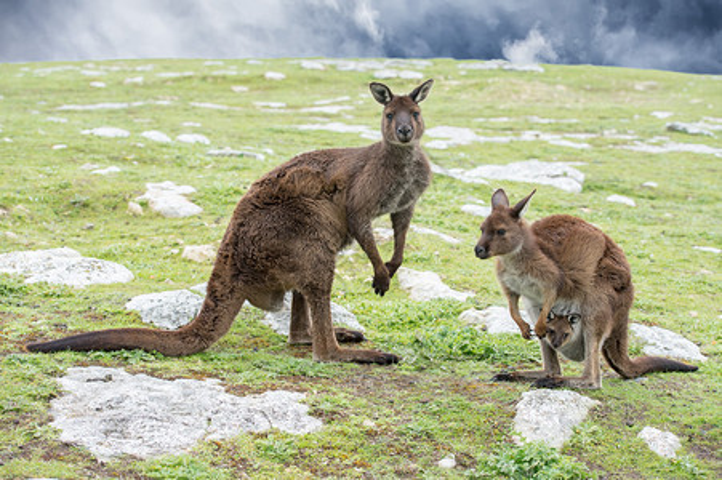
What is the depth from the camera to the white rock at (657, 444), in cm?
444.5
